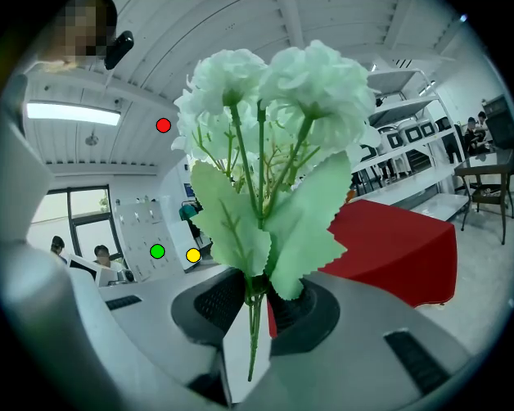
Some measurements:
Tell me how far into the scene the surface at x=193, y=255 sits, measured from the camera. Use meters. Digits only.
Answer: 2.53
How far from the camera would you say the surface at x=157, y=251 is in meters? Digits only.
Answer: 1.91
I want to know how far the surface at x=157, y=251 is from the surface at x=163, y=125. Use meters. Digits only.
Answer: 2.30
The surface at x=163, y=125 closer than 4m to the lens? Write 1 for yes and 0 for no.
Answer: 1
